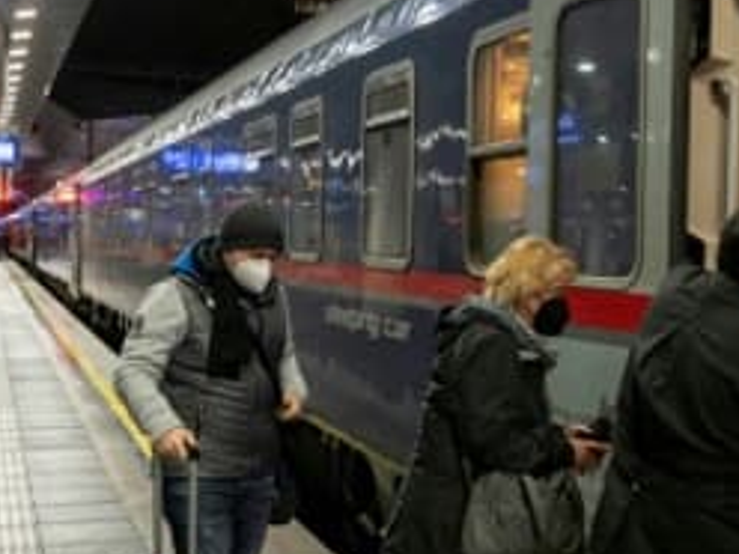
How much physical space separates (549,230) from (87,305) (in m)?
24.4

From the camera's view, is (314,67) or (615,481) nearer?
(615,481)

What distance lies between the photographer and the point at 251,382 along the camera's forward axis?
4.42 meters

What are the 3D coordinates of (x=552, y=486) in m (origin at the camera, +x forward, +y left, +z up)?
(3.45, -0.48, -0.54)

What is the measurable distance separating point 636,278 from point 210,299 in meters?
1.37

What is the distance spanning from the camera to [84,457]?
9.95 metres

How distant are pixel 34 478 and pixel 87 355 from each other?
847cm

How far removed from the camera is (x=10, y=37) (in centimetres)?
1901

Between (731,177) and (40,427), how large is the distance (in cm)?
847

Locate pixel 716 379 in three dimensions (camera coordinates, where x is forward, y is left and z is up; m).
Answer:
(2.95, -0.78, -0.23)

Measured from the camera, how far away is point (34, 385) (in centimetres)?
1422

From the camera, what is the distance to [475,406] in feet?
11.3

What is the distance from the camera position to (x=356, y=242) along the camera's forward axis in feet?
23.8

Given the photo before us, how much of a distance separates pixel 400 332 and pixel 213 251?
2.19 meters

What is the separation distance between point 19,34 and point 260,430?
15.3 metres

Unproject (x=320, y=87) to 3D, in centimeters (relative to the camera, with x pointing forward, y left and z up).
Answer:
(818, 27, 114)

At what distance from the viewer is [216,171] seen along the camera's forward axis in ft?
39.2

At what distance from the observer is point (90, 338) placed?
21.2 m

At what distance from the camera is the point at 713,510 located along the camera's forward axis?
9.73 feet
